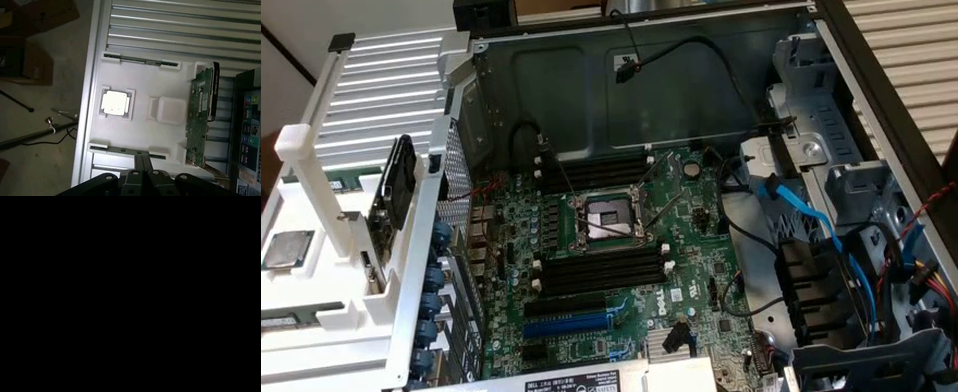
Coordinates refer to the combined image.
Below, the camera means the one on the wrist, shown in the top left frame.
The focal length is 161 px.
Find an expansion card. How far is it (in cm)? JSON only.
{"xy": [200, 110], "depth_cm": 24.6}
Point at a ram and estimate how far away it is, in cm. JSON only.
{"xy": [118, 150], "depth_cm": 28.9}
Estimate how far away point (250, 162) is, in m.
0.261
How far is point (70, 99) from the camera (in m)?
1.158
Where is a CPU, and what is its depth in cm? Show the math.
Pixel: (115, 102)
Opposite edges: (100, 101), (130, 105)
Size in the image = sqrt((130 - 100)**2 + (105 - 101)**2) = 30 px
Physical size ~ 5.5 cm
Distance = focal length * physical size / size in the image = 161 * 5.5 / 30 = 29.5 cm
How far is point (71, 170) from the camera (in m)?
1.126
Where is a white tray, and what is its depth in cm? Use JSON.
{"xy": [167, 81], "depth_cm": 30.4}
